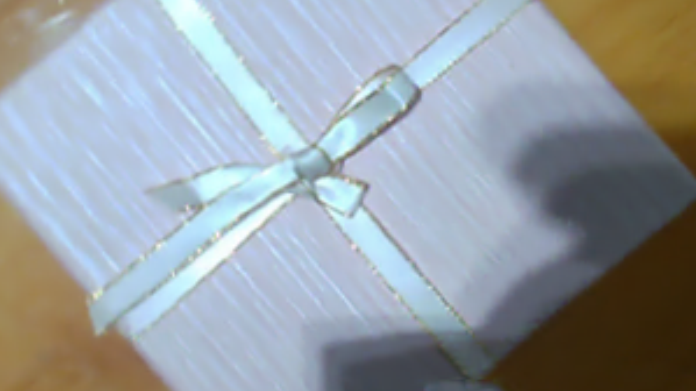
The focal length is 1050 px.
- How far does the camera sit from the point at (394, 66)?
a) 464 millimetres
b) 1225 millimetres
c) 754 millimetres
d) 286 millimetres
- d
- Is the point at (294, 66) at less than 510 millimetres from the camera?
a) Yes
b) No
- a
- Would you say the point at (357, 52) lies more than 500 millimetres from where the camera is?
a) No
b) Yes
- a
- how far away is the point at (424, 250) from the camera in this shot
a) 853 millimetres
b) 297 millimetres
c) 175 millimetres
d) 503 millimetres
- b
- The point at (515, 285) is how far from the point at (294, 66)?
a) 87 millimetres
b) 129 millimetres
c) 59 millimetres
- a
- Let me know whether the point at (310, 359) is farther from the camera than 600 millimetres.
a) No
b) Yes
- a
